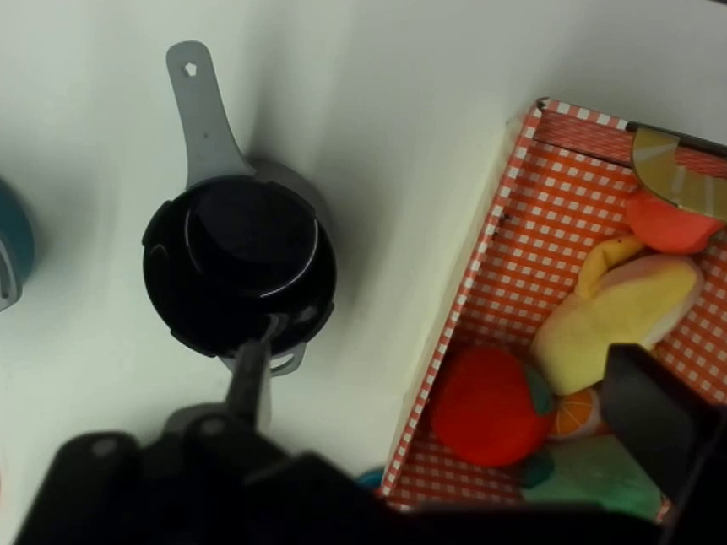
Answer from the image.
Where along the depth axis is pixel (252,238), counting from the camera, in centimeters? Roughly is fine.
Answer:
43 centimeters.
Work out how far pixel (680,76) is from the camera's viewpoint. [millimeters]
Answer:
Somewhere near 410 millimeters.
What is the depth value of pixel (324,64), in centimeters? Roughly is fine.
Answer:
I'd estimate 39 centimeters.
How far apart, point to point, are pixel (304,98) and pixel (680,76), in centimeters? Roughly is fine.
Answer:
About 24 centimeters.
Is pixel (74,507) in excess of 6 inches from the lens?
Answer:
no
